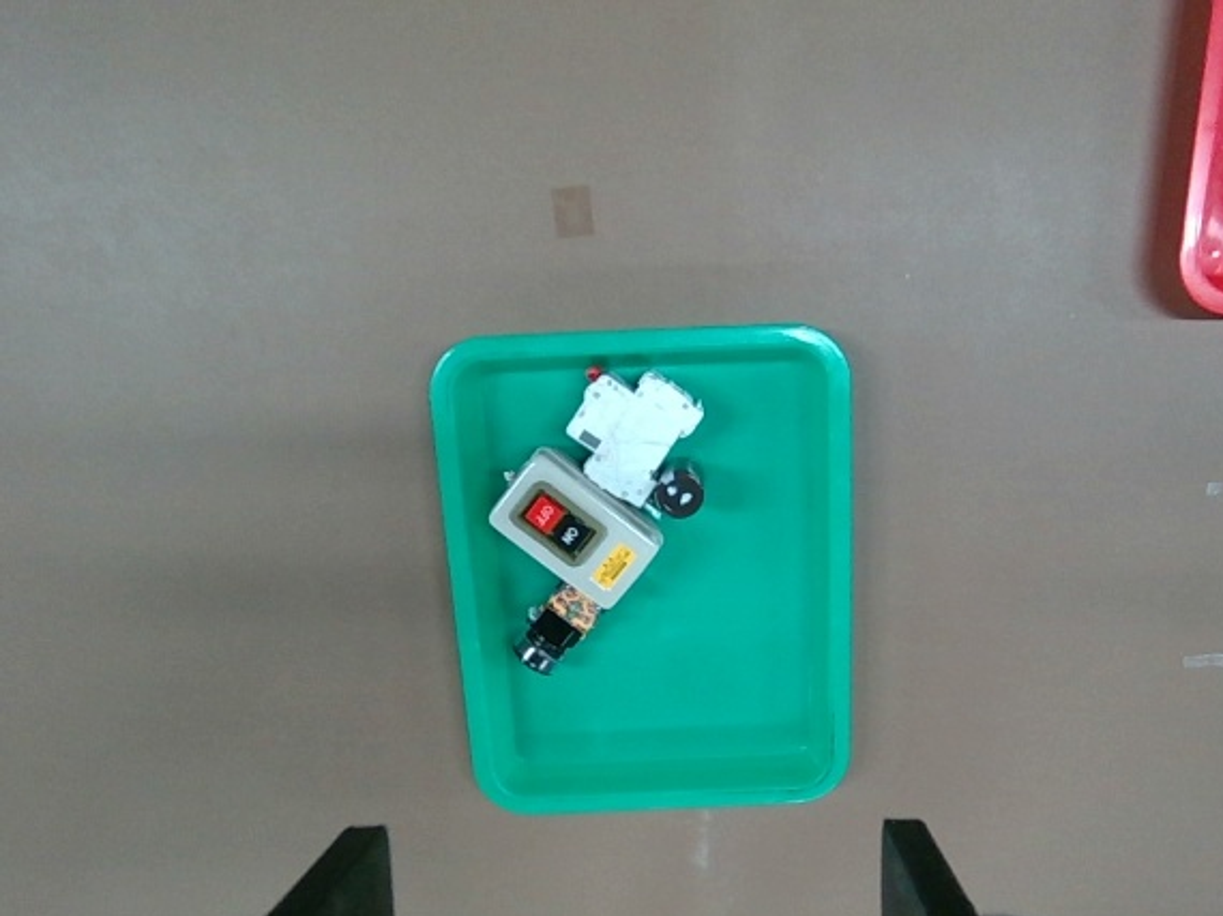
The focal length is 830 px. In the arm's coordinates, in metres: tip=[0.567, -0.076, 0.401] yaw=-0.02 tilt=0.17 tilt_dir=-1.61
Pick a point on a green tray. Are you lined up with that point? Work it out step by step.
Green tray: at (702, 696)
Spot straight below the gripper: (677, 473)
Error right in the picture ≈ 0.013 m
Error up in the picture ≈ -0.174 m
Picture right, in the arm's axes = (cos(yaw), sin(yaw)) = (cos(-0.02), sin(-0.02)) = (1.000, -0.020)
Picture up, in the arm's axes = (-sin(yaw), cos(yaw)) = (0.020, 1.000)
Move = error right * picture right + error up * picture up = 0.013 * (1.000, -0.020) + (-0.174) * (0.020, 1.000) = (0.010, -0.174) m
New position = tip + move = (0.567, -0.076) + (0.010, -0.174) = (0.577, -0.250) m
Distance to move = sqrt(0.010^2 + (-0.174)^2) = 0.174 m
Lined up (within 0.02 m)? 0.174 >= 0.02, so no
